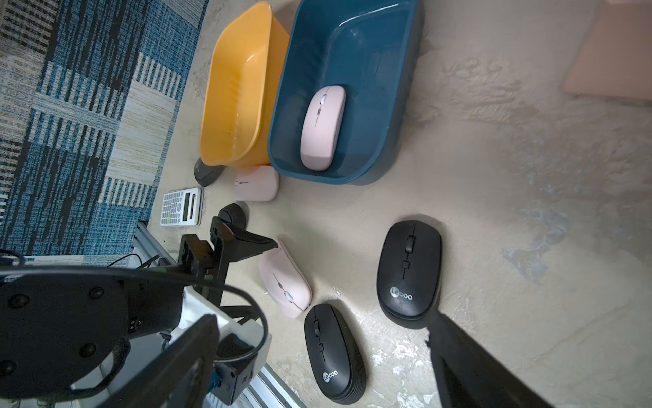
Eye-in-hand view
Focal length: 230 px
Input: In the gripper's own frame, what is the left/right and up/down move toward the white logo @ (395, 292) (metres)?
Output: The gripper should go 0.069 metres to the right and 0.083 metres down.
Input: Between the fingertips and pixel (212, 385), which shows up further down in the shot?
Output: Pixel (212, 385) is further down in the shot.
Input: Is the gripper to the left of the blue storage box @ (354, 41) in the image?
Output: Yes
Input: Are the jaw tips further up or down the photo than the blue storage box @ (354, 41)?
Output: In the photo, the jaw tips appear further down.
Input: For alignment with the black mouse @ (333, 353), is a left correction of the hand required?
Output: No
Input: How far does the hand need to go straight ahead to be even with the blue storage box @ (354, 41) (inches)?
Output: Approximately 12.9 inches.
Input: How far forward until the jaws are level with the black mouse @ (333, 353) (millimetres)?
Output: 94 millimetres in the pointing direction.
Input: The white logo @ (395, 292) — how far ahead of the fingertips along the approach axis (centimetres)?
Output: Something like 9.9 centimetres.
